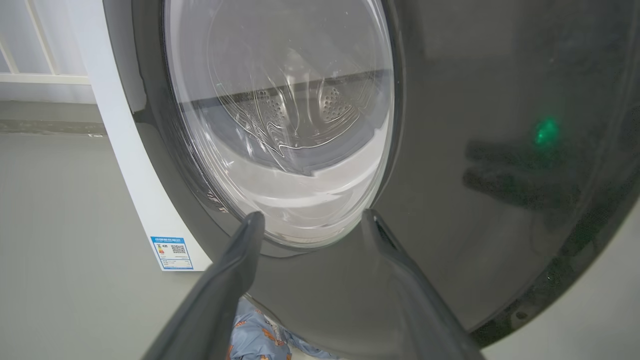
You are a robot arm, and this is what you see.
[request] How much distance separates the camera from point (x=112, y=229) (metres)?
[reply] 0.643m
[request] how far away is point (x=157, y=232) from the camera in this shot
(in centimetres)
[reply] 47.1cm
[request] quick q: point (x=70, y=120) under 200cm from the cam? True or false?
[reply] true
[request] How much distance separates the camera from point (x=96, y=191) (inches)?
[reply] 30.3in
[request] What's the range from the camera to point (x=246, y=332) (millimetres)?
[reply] 381mm
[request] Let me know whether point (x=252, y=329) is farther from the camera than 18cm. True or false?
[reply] true
